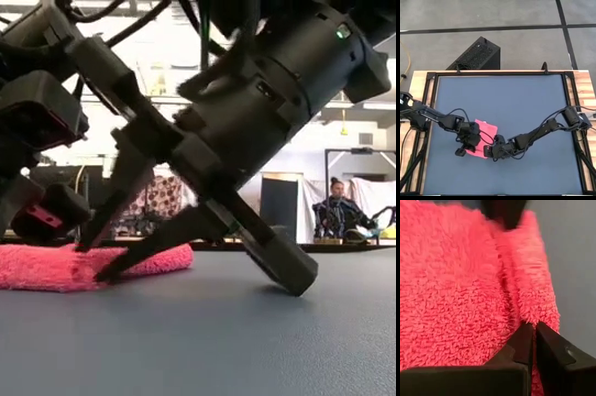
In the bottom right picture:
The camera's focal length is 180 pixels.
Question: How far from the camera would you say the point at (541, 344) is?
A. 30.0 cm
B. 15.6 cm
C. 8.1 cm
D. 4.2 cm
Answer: C

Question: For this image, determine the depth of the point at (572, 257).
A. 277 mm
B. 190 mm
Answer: B

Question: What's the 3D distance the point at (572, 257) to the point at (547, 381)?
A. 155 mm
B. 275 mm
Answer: A

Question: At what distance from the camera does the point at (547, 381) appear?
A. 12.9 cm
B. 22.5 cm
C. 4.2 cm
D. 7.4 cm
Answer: D

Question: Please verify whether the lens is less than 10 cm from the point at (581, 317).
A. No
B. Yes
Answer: A

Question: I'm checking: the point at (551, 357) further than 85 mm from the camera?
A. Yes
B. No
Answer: B

